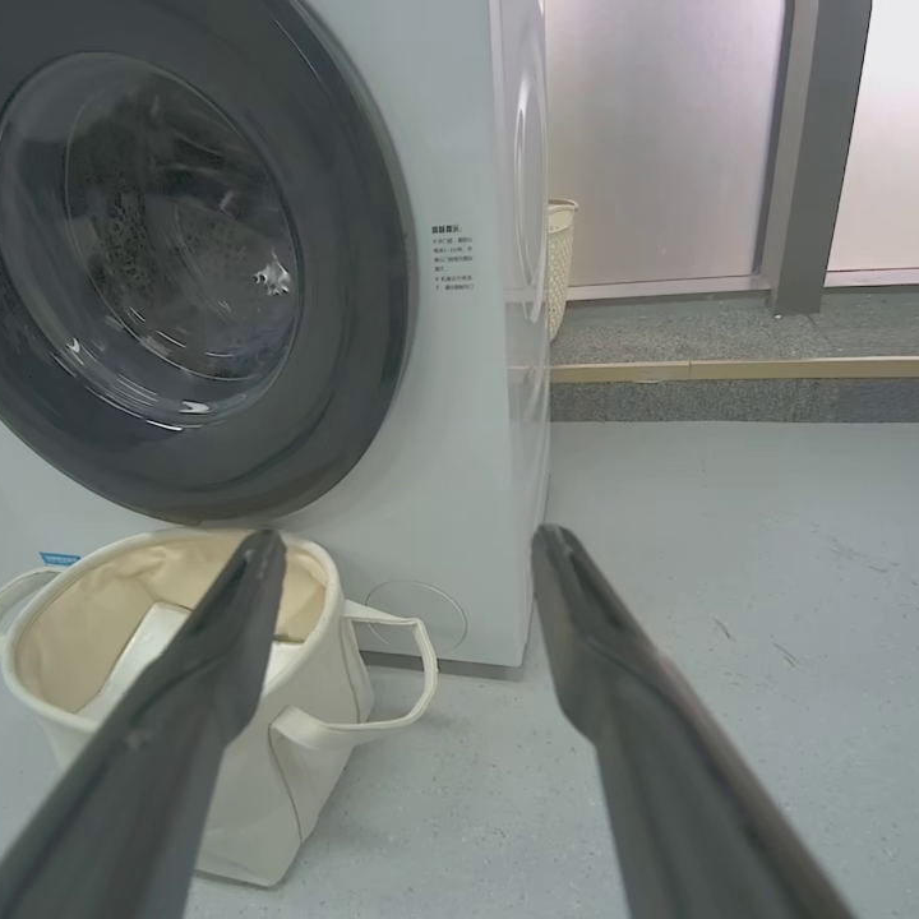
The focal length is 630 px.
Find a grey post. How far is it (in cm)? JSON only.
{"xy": [799, 155], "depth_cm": 107.3}
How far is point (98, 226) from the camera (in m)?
0.604
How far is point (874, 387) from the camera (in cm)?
103.4
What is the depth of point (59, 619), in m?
0.600
